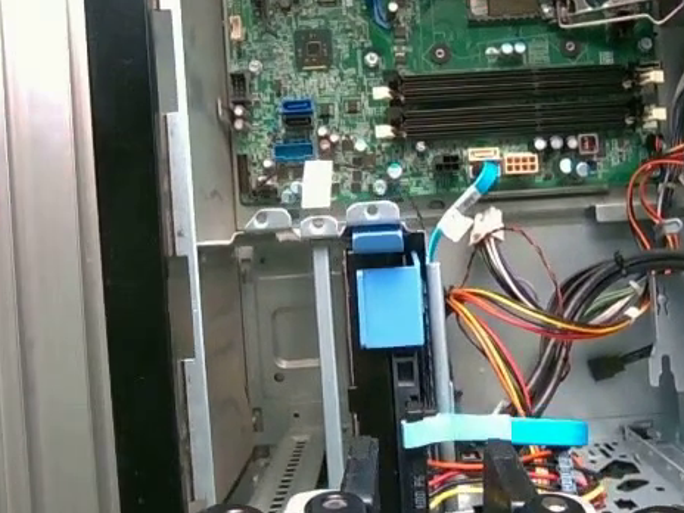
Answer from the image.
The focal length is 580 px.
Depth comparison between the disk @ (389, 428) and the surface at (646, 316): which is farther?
surface at (646, 316)
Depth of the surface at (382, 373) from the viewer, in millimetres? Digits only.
196
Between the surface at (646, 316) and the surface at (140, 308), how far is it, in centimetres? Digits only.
28.7
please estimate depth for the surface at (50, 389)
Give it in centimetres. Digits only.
36.8
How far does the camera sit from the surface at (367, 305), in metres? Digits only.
0.192
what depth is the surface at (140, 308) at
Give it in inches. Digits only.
7.1
